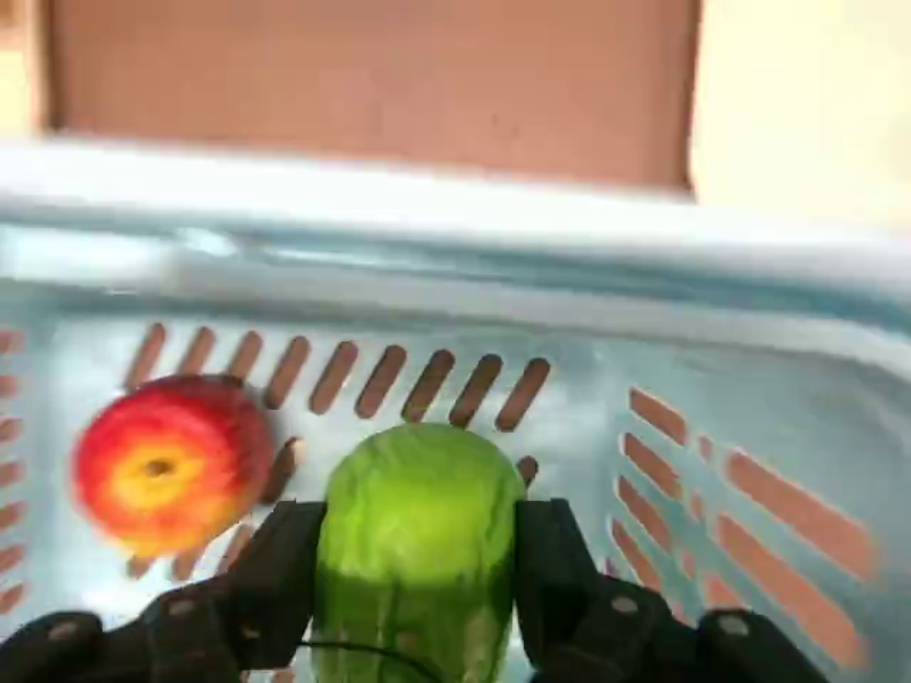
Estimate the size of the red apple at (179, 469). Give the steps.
Actual size: about 6.2 cm
Edges: (124, 396), (224, 529)
Size in the image = sqrt((224 - 124)^2 + (529 - 396)^2) = 166 px
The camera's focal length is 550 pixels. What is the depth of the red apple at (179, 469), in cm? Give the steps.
Distance = focal length * actual size / size in the image = 550 * 6.2 / 166 = 20.5 cm
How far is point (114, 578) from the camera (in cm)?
27.0
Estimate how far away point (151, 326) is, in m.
0.249
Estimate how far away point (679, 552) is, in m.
0.180
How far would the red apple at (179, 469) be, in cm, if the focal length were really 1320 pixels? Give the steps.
Distance = focal length * actual size / size in the image = 1320 * 6.2 / 166 = 49.3 cm
